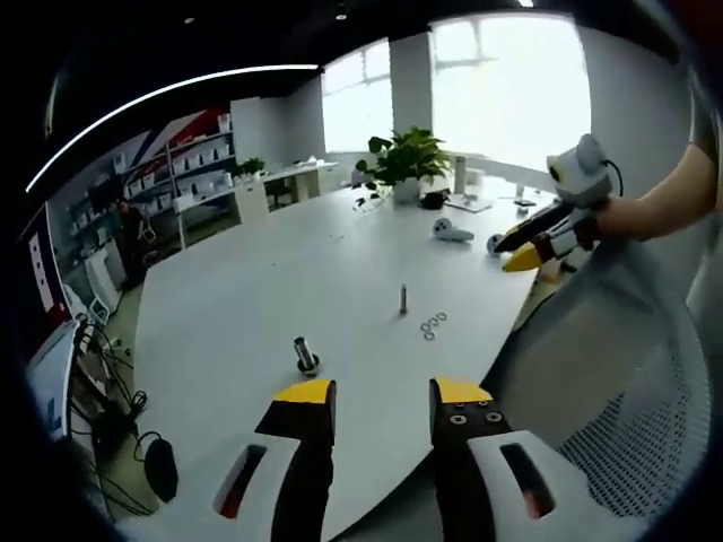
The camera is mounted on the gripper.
**Question:** Where along the depth axis is point (264, 125), counting from the camera (inches)? Round it. Write numbers in words.
**Answer:** one hundred sixty-nine inches

**Question:** From where the camera is, is point (320, 238) the more distant one compared to point (241, 119)?
**Answer:** no

**Question:** Please estimate how far point (264, 125) lies from point (241, 119). Use inches. Round it. Write numbers in words.
**Answer:** twenty-five inches

**Question:** For this image, determine the depth of point (288, 277). Use inches. Round it. Write numbers in words.
**Answer:** twenty-three inches

**Question:** So how far away from us is point (364, 416) in this picture (inches)? Round it. Write numbers in words.
**Answer:** eleven inches

